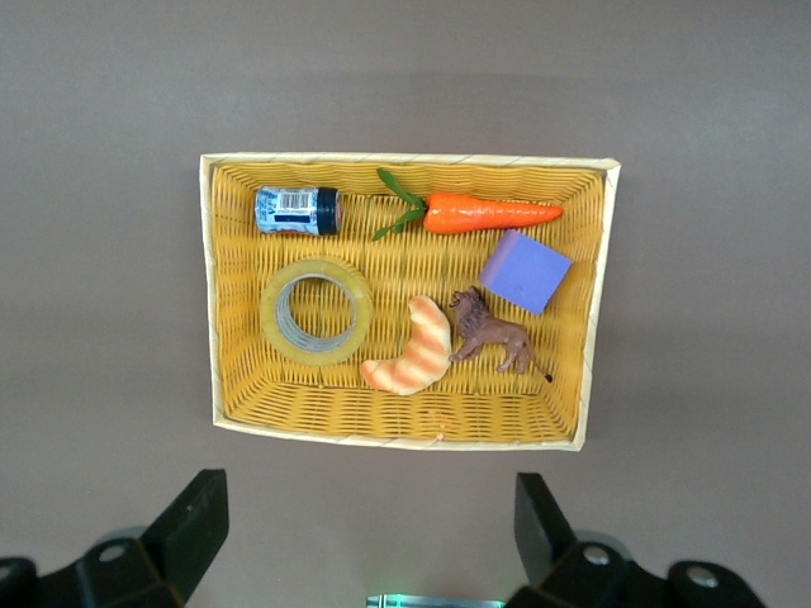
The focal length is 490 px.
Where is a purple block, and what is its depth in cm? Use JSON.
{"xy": [525, 271], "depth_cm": 46.5}
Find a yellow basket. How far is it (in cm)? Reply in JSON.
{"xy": [479, 408], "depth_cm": 53.7}
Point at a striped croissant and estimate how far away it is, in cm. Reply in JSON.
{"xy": [423, 361], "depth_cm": 50.9}
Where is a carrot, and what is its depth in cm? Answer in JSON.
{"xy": [446, 212], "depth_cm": 48.1}
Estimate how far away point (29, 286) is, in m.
0.548
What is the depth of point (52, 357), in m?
0.566
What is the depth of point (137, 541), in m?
0.114
